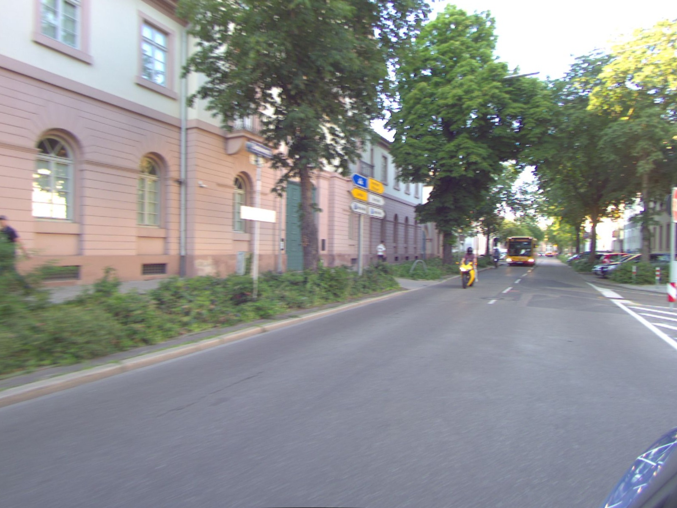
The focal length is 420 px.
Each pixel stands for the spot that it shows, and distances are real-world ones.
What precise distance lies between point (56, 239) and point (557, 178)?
35249mm

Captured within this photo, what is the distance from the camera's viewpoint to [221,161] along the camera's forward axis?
15.8 m

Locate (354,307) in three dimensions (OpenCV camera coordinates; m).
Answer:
(0.39, 1.34, 10.94)

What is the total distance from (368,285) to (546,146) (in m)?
14.4

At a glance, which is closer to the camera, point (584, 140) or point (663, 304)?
point (663, 304)

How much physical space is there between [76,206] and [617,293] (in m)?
18.4

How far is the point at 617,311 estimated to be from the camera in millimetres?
10794

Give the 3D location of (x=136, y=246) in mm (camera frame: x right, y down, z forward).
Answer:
(-6641, -231, 13436)

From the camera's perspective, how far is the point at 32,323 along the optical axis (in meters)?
5.11

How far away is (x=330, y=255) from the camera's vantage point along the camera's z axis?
24.5m

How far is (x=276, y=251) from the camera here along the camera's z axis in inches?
754

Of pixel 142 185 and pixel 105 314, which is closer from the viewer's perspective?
pixel 105 314

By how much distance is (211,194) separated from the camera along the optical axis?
50.3 ft

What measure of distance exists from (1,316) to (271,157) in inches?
272

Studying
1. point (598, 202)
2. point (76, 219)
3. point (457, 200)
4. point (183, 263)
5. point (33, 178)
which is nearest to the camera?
point (33, 178)

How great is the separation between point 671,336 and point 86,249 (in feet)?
44.9

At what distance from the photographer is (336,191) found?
24.5 metres

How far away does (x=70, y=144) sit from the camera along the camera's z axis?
1148 cm

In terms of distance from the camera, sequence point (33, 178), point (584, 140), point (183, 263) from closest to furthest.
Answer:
point (33, 178) → point (183, 263) → point (584, 140)

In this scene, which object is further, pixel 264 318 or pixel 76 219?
pixel 76 219

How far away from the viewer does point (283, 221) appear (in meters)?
20.4

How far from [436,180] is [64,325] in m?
22.0

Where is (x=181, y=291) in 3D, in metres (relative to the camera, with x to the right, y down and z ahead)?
(-3.24, 0.74, 8.50)
